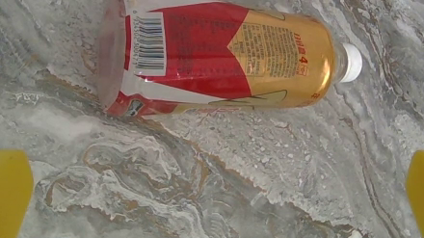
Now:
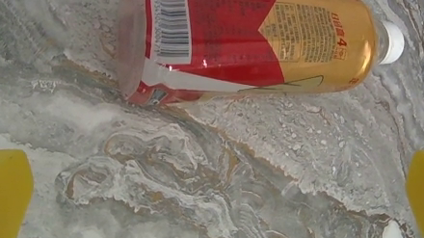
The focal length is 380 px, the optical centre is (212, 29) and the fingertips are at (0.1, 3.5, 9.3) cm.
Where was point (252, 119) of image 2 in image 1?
[224, 133]
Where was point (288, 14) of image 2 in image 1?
[254, 34]
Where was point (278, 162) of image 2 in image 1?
[248, 173]
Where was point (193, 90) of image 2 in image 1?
[167, 100]
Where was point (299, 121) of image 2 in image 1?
[267, 136]
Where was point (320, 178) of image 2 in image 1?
[287, 190]
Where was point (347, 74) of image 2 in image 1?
[309, 89]
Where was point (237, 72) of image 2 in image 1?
[208, 85]
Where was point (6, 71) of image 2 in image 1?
out of view
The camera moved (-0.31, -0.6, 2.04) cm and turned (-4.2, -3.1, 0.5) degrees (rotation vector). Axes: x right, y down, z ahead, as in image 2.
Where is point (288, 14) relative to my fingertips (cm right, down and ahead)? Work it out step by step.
Match in image 1: (254, 34)
Lens distortion: small
With the camera's turn undone = (254, 34) rotated by (4.2, 3.1, -0.5) degrees = (275, 6)
Parallax in x = 275 - 288 = -13 px
Pixels from centre = 275 - 212 = 63 px
Depth = (focal length * move right - pixels from centre * move ahead) / parallax = (380 * (-0.31) - 63 * 2.04) / (-13) = (-117.8 - 128.52) / (-13) = -246.32 / (-13) = 18.9 cm
Right of the camera = (x - centre x) * depth / focal length = (288 - 212) * 18.9 / 380 = 3.8 cm
Down from the camera = (y - centre y) * depth / focal length = (14 - 29) * 18.9 / 380 = -0.7 cm
From the fingertips = (right, down, depth) - fingertips = (3.8, -0.7, 18.9) - (0.1, 3.5, 9.3) = (3.7, -4.2, 9.6) cm
If I closed now, would that point be between the fingertips? no
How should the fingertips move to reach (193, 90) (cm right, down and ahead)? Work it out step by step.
Match in image 1: (167, 100)
Lens distortion: small
With the camera's turn undone = (167, 100) rotated by (4.2, 3.1, -0.5) degrees = (189, 72)
Parallax in y = 72 - 90 = -18 px
Pixels from centre = 72 - 29 = 43 px
Depth = (focal length * move down - pixels from centre * move ahead) / parallax = (380 * (-0.6) - 43 * 2.04) / (-18) = (-228 - 87.72) / (-18) = -315.72 / (-18) = 17.5 cm
Right of the camera = (x - centre x) * depth / focal length = (193 - 212) * 17.5 / 380 = -0.9 cm
Down from the camera = (y - centre y) * depth / focal length = (90 - 29) * 17.5 / 380 = 2.8 cm
From the fingertips = (right, down, depth) - fingertips = (-0.9, 2.8, 17.5) - (0.1, 3.5, 9.3) = (-1.0, -0.7, 8.2) cm
If I closed now, would that point be between the fingertips? no
